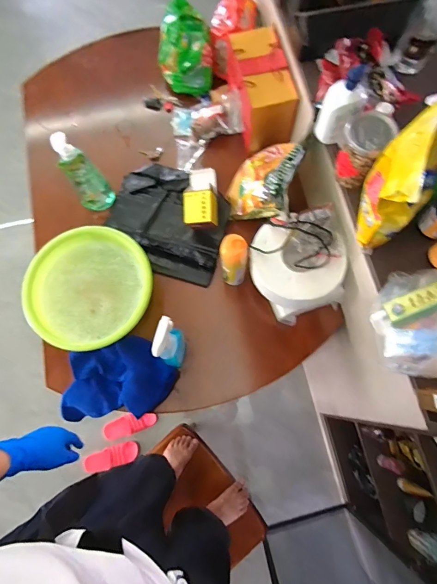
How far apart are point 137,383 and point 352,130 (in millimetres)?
757

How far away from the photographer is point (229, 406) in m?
1.644

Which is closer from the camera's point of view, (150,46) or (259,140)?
(259,140)

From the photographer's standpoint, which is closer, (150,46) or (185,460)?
(185,460)

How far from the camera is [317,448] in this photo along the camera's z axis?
1576mm

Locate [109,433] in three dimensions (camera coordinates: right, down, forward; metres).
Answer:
(-0.461, 0.597, 1.539)

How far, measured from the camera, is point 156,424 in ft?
5.141

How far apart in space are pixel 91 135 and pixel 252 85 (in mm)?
547

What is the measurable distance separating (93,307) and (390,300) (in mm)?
747

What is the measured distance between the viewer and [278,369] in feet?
3.364

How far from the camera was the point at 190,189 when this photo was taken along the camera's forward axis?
1.042 metres

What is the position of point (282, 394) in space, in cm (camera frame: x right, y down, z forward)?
(30.9, 48.9, 175.2)

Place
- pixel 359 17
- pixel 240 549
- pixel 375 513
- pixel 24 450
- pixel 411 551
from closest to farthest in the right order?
1. pixel 24 450
2. pixel 359 17
3. pixel 411 551
4. pixel 240 549
5. pixel 375 513

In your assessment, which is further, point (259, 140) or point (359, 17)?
point (259, 140)

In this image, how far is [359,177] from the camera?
78.9 centimetres

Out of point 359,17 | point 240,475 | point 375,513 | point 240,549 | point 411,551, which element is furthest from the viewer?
point 240,475

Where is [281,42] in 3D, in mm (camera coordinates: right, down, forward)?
(175, -690, 1010)

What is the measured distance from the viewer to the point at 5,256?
2047mm

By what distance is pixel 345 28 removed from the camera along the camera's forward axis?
0.864m

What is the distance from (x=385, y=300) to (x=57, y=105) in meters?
1.268

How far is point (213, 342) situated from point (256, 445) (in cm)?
99.4

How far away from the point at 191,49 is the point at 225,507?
1379 mm

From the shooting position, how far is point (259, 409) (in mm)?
1888
